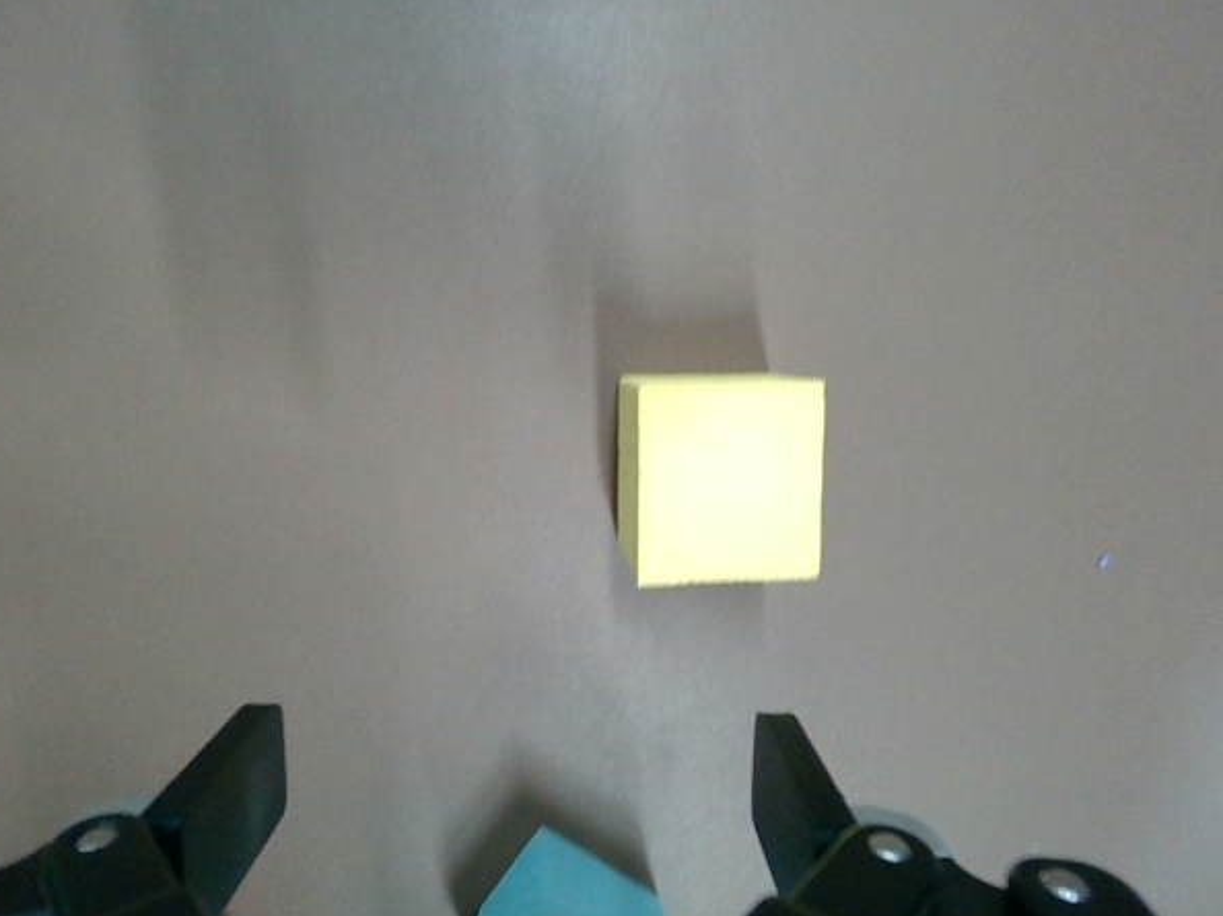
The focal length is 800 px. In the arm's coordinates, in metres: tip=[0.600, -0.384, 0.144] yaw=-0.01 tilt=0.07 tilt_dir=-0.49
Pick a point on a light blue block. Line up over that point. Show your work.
Light blue block: at (556, 890)
Spot straight below the gripper: (519, 563)
Offset right in the image: about 0.011 m
Offset up in the image: about -0.118 m
Image right, in the arm's axes = (cos(yaw), sin(yaw)) = (cos(-0.01), sin(-0.01)) = (1.000, -0.010)
Image up, in the arm's axes = (-sin(yaw), cos(yaw)) = (0.010, 1.000)
Move = offset right * image right + offset up * image up = 0.011 * (1.000, -0.010) + (-0.118) * (0.010, 1.000) = (0.010, -0.118) m
New position = tip + move = (0.600, -0.384) + (0.010, -0.118) = (0.610, -0.502) m
Length of the move = sqrt(0.010^2 + (-0.118)^2) = 0.118 m
Lined up before moving (within 0.02 m)? 0.118 >= 0.02, so no
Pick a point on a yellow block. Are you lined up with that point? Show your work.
Yellow block: at (721, 451)
Spot straight below the gripper: (519, 563)
Offset right in the image: about 0.064 m
Offset up in the image: about 0.051 m
Image right, in the arm's axes = (cos(yaw), sin(yaw)) = (cos(-0.01), sin(-0.01)) = (1.000, -0.010)
Image up, in the arm's axes = (-sin(yaw), cos(yaw)) = (0.010, 1.000)
Move = offset right * image right + offset up * image up = 0.064 * (1.000, -0.010) + 0.051 * (0.010, 1.000) = (0.065, 0.050) m
New position = tip + move = (0.600, -0.384) + (0.065, 0.050) = (0.665, -0.334) m
Length of the move = sqrt(0.065^2 + 0.050^2) = 0.082 m
Lined up (within 0.02 m)? 0.082 >= 0.02, so no
